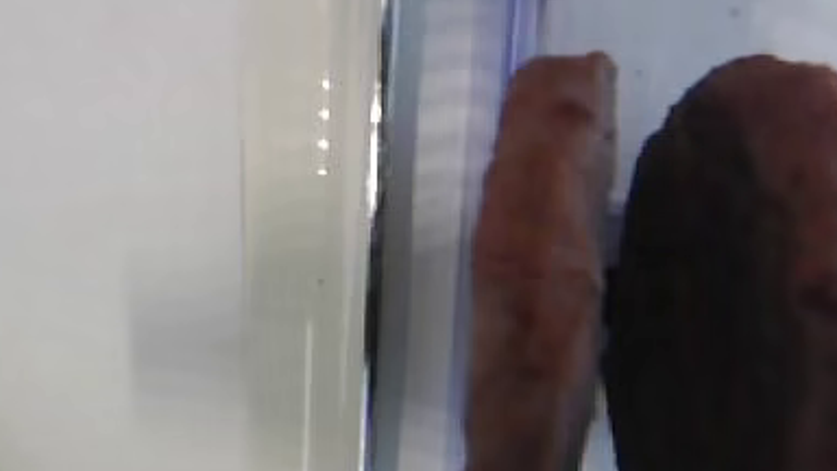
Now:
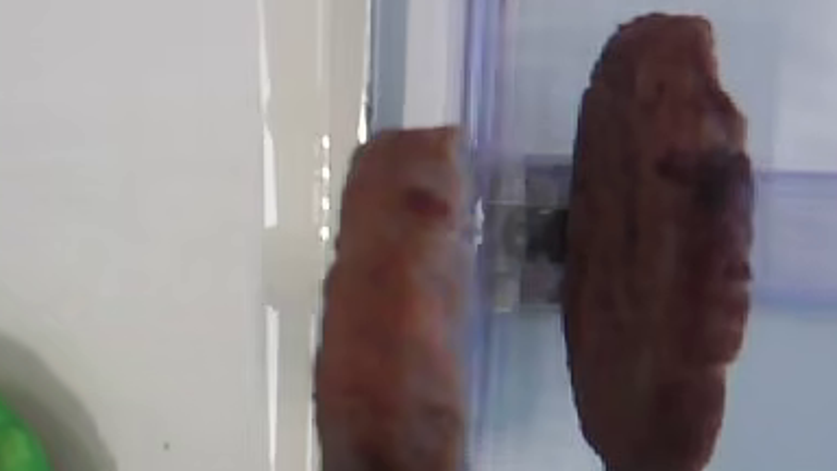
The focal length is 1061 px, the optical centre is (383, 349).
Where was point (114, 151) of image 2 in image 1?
[54, 194]
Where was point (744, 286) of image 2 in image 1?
out of view
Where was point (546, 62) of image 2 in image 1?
hidden
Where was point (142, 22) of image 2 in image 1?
[89, 35]
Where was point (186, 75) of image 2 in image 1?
[145, 101]
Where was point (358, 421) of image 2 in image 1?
moved
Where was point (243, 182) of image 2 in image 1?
[216, 233]
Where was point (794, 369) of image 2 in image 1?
out of view
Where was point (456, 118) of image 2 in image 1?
[479, 157]
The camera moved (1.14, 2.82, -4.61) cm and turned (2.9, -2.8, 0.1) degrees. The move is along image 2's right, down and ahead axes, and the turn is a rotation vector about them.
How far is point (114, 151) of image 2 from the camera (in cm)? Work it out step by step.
In image 1: (54, 194)
Lens distortion: small
Corrected for the turn = (54, 194) rotated by (-2.9, 2.8, -0.1) degrees = (112, 251)
Shift in y = 251 - 151 = 100 px
Pixels from centre = 251 - 349 = -98 px
Depth = (focal length × move down - pixels from centre × move ahead) / shift = (1061 × 2.82 - (-98) × (-4.61)) / 100 = (2992.02 - 451.78) / 100 = 2540.24 / 100 = 25.4 cm
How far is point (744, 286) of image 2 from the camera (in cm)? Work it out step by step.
In image 1: out of view, so can't triangulate
Estimated depth ≈ 16.6 cm
